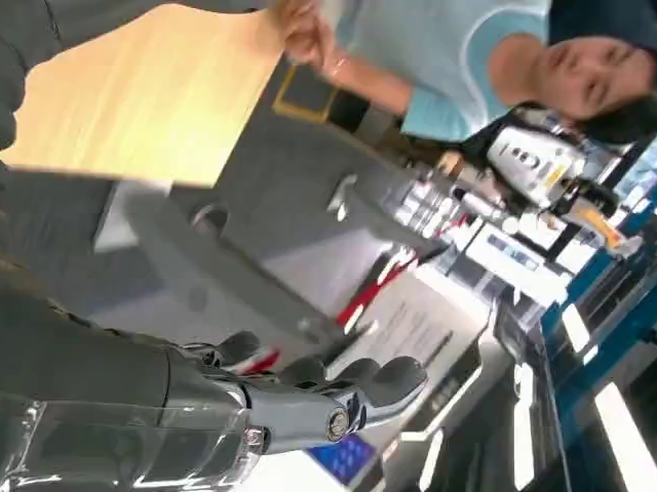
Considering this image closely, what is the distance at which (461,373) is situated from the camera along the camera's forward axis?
7.44 meters

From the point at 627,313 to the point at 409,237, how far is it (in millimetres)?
2116

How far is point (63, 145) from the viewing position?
0.46 metres

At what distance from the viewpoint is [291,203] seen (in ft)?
10.12

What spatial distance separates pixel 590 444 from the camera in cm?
340.7

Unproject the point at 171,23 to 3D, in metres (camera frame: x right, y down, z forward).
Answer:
(-0.172, -0.245, 0.479)

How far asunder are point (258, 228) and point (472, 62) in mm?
2131

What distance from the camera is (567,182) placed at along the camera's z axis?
206.6 cm

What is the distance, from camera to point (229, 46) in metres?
0.58

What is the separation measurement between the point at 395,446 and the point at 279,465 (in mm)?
4907

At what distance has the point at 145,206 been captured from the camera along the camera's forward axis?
5.441ft

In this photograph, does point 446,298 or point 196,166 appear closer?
point 196,166

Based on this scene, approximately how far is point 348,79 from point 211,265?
35.40 inches

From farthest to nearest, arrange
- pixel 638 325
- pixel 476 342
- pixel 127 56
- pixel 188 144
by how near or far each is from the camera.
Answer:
pixel 476 342, pixel 638 325, pixel 188 144, pixel 127 56

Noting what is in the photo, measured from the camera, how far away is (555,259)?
7.02m

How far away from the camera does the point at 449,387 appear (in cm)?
750.8

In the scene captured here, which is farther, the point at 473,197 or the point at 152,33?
the point at 473,197

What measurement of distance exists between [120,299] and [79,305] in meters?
0.24

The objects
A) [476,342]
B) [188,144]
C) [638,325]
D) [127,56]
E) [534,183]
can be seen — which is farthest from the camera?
[476,342]

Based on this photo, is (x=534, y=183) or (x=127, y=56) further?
(x=534, y=183)

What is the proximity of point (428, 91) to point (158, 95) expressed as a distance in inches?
23.43

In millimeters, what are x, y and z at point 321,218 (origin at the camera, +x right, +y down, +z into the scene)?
(-64, -235, 3863)

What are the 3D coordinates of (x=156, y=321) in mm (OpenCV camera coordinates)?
(-980, 429, 2478)
